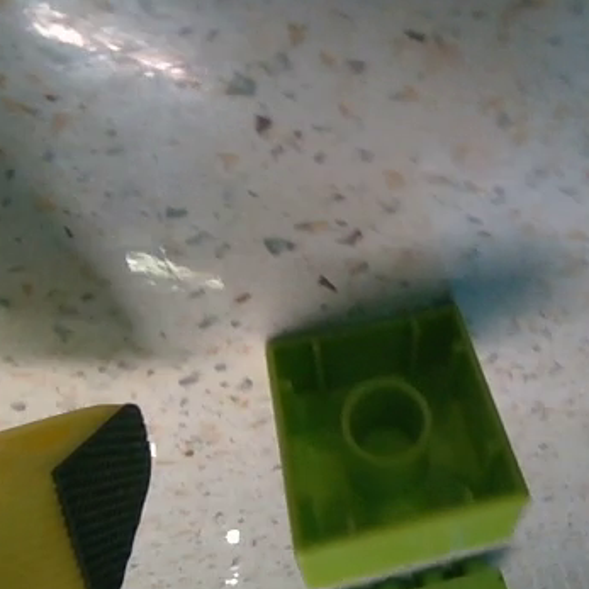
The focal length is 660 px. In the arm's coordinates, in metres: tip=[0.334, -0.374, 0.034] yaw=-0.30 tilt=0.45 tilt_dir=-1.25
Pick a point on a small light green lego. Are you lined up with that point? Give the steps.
Small light green lego: at (394, 443)
Going straight down, the gripper lands at: (377, 438)
Offset right in the image ≈ 0.003 m
Offset up in the image ≈ -0.009 m
Image right, in the arm's axes = (cos(yaw), sin(yaw)) = (cos(-0.30), sin(-0.30)) = (0.955, -0.296)
Image up, in the arm's axes = (-sin(yaw), cos(yaw)) = (0.296, 0.955)
Move = offset right × image right + offset up × image up = 0.003 × (0.955, -0.296) + (-0.009) × (0.296, 0.955) = (0.000, -0.009) m
New position = tip + move = (0.334, -0.374) + (0.000, -0.009) = (0.334, -0.383) m
Length of the move = √(0.000² + (-0.009)²) = 0.009 m
Lined up (within 0.02 m)? 0.009 < 0.02, so yes
